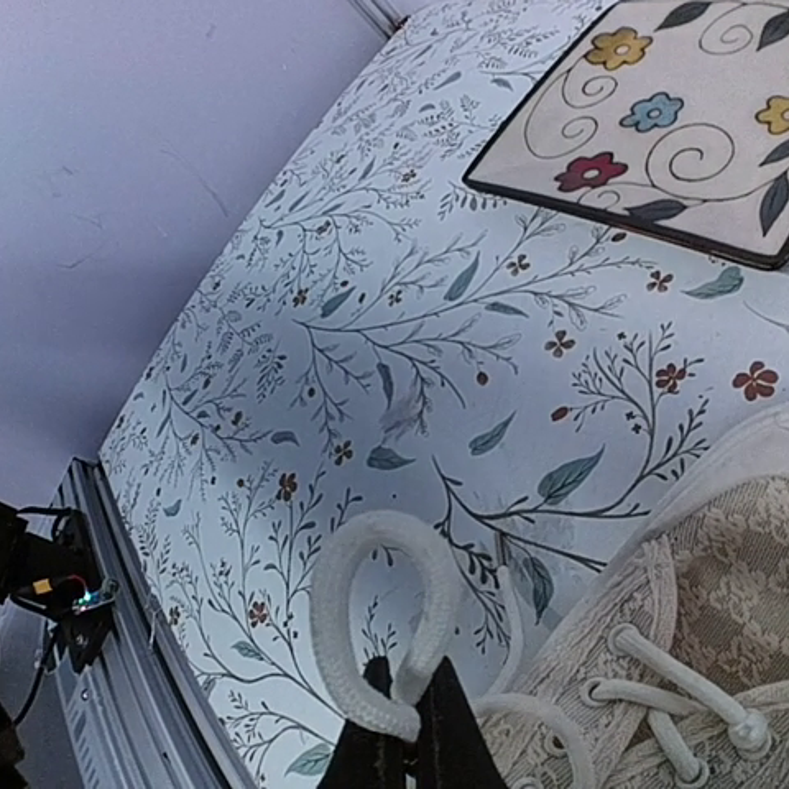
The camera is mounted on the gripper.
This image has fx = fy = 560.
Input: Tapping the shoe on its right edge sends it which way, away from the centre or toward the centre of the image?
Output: toward the centre
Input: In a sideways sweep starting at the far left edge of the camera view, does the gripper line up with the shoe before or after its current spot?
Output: after
